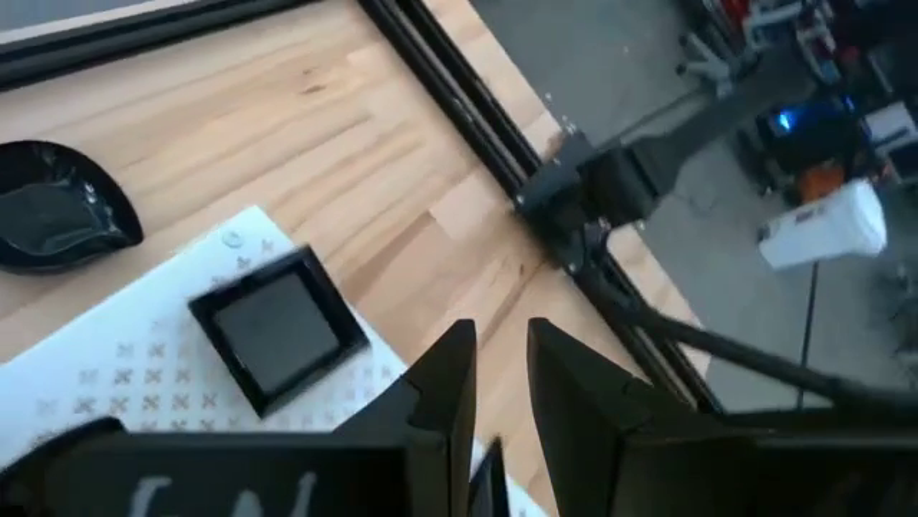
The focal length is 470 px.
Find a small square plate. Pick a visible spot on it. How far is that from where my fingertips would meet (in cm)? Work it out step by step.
Where the fingertips would meet: pixel (505, 343), depth ≈ 11.0 cm
Small square plate: pixel (276, 318), depth ≈ 22.7 cm
Ahead = object depth − fingertip depth = 22.7 − 11.0 = 11.7 cm
Right of the fingertips ≈ -10.1 cm
Down from the fingertips ≈ 0.8 cm
Distance = √(ahead² + right² + down²) = √(11.7² + (-10.1)² + 0.8²) = 15.5 cm
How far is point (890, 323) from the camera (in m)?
4.177
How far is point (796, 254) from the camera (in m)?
2.993
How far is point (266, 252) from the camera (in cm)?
24.8
